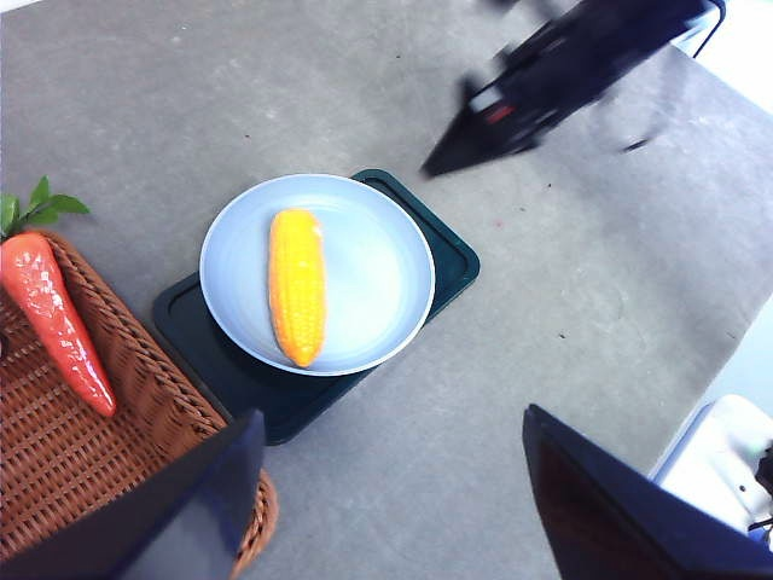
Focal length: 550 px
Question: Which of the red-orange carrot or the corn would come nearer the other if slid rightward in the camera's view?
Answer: the red-orange carrot

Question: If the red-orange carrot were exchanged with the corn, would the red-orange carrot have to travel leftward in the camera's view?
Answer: no

